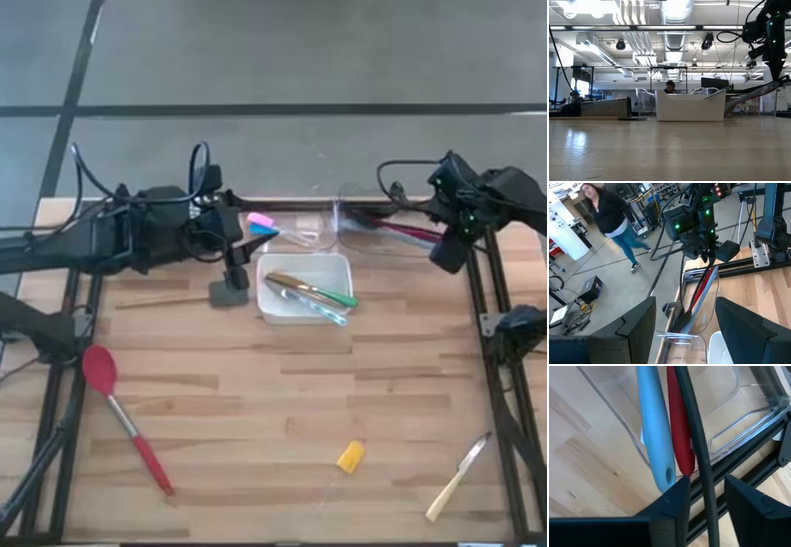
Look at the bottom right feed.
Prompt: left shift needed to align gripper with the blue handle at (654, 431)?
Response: yes

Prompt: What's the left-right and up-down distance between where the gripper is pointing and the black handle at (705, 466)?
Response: left 0.4 cm / up 1.5 cm

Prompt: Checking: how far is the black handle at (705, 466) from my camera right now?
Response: 9.6 cm

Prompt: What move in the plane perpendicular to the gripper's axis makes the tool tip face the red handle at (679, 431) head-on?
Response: left 2.1 cm / up 3.0 cm

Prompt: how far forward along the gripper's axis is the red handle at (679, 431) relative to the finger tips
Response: 1.9 cm

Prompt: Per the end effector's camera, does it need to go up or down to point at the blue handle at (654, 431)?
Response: up

